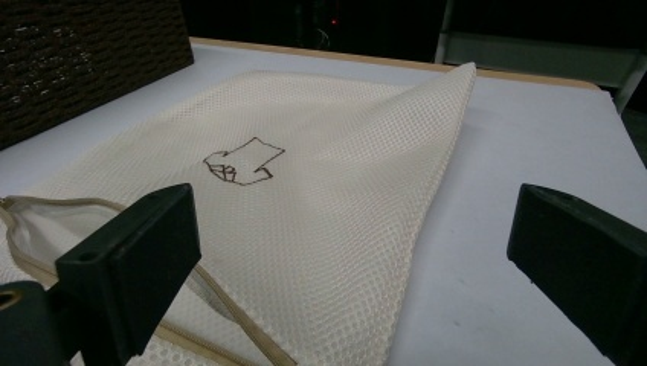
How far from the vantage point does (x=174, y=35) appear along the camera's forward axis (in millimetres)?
450

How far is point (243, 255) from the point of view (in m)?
0.199

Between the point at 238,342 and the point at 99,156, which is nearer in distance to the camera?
the point at 238,342

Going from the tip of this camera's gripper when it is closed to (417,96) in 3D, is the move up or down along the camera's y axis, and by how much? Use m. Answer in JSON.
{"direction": "up", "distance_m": 0.083}

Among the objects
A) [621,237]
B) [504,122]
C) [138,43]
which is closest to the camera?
[621,237]

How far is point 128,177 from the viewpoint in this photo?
25.5 centimetres

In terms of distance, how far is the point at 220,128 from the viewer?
1.063ft

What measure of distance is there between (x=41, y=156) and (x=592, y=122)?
53.0cm

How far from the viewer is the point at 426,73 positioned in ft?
1.438

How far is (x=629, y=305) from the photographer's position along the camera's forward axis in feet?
0.212

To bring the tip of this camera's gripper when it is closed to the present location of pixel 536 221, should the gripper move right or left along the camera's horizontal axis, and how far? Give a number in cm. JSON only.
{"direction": "right", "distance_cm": 4.7}

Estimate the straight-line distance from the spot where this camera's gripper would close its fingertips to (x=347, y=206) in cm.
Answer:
11.6

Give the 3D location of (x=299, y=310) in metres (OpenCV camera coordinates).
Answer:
(-0.012, 0.064, 0.167)

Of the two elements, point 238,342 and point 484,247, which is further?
point 484,247

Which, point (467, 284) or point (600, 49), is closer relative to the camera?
point (467, 284)

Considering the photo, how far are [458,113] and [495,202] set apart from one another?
7.8 cm

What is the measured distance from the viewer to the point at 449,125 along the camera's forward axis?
265 millimetres

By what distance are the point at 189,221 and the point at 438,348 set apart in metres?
0.138

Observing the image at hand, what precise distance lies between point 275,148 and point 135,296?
23.3cm

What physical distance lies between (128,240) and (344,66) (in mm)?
441

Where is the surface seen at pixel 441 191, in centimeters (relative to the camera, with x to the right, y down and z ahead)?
(9.0, 0.7, 25.2)

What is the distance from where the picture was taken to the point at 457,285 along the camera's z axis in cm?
18.8

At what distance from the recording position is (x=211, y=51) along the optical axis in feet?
1.744

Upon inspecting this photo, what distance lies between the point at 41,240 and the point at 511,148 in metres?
0.366

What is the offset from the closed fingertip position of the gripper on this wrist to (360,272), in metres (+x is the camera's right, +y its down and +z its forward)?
(0.012, 0.042, 0.068)

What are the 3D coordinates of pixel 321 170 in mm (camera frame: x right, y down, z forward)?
(-1, -10, 265)

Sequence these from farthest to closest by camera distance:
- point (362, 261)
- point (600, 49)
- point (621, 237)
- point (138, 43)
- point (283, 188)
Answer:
point (600, 49)
point (138, 43)
point (283, 188)
point (362, 261)
point (621, 237)
